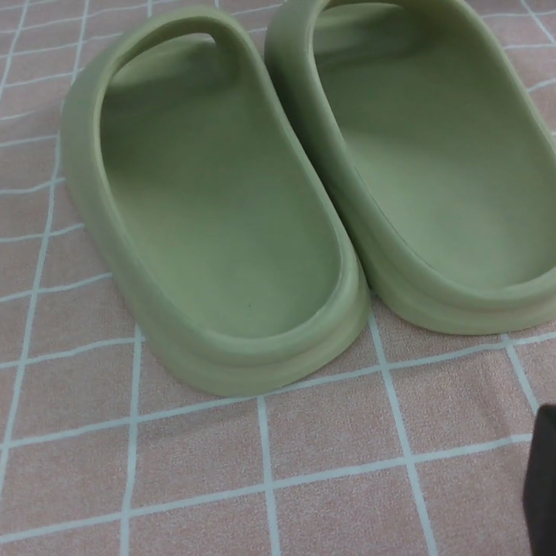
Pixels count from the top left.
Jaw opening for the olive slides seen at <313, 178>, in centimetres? Just about 9.6 cm.
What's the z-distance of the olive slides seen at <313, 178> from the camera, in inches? Close to 11.6 in.
